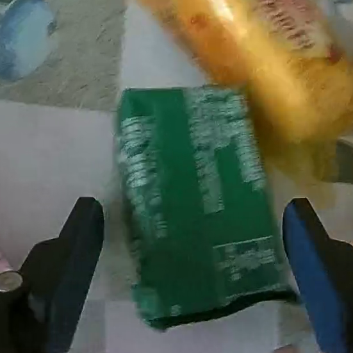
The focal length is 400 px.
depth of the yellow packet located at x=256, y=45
4.4 inches
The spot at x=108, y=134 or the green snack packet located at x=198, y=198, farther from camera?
the spot at x=108, y=134
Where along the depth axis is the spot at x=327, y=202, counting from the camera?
6.0 inches
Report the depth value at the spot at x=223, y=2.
4.3 inches
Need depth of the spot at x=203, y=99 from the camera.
4.8 inches
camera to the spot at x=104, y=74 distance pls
5.7 inches
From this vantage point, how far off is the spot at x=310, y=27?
4.6 inches
